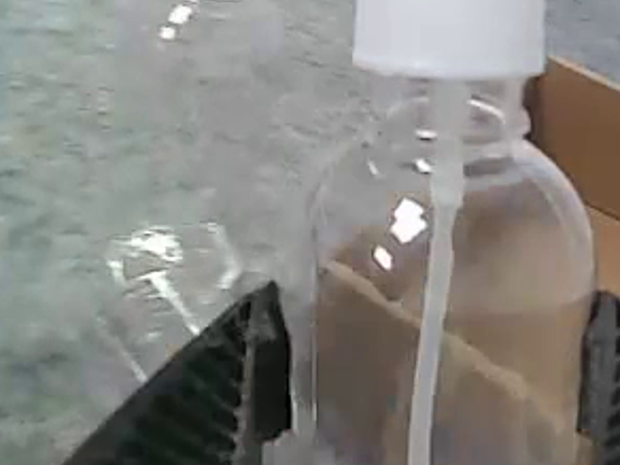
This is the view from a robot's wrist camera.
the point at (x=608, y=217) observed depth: 38 centimetres
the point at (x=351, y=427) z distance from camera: 12 centimetres
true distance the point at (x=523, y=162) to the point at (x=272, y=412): 4 centimetres
